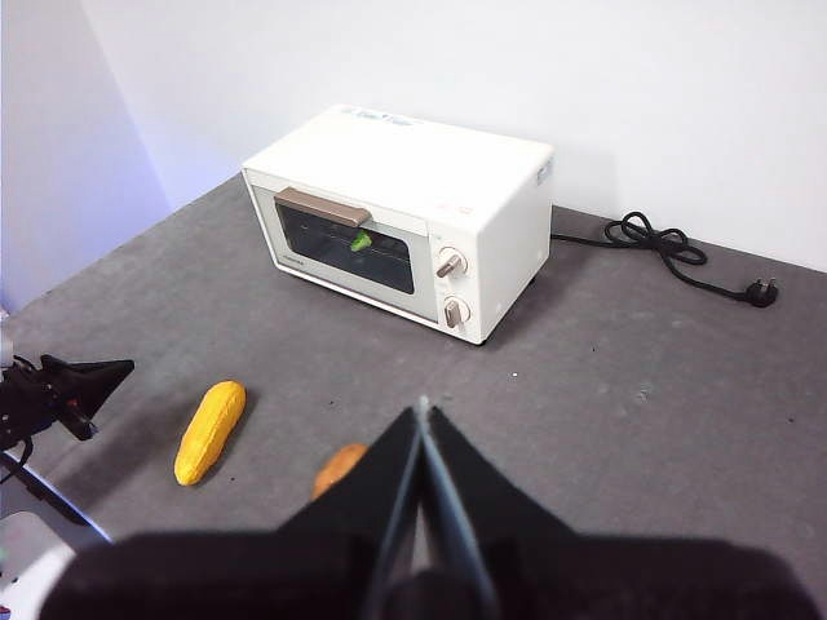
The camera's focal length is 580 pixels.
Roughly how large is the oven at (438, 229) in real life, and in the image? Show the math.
Actual size ≈ 42.5 cm
Opposite edges: (248, 193), (548, 251)
Apparent size = sqrt((548 - 248)^2 + (251 - 193)^2) = 306 px
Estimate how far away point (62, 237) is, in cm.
153.3
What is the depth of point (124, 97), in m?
1.477
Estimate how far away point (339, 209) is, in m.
0.704
